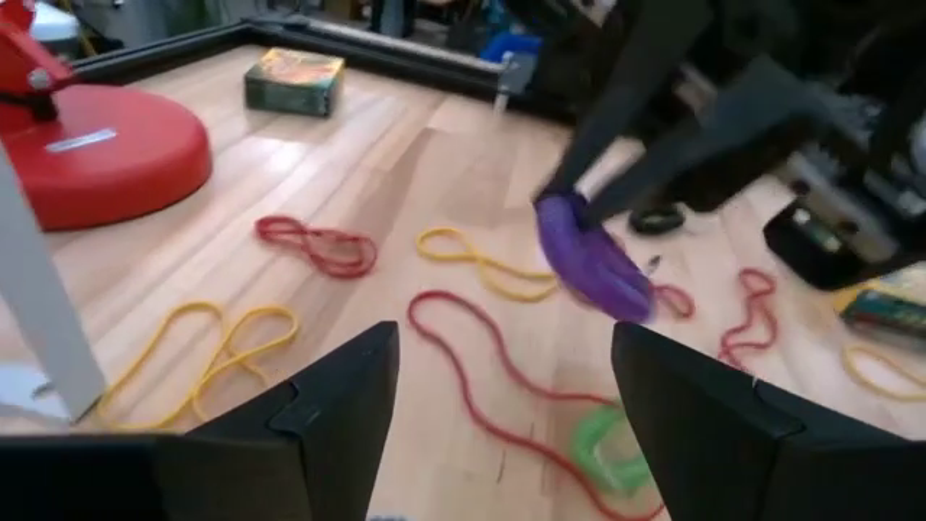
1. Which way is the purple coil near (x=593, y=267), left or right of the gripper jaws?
right
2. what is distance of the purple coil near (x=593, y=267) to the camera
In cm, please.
13.1 cm
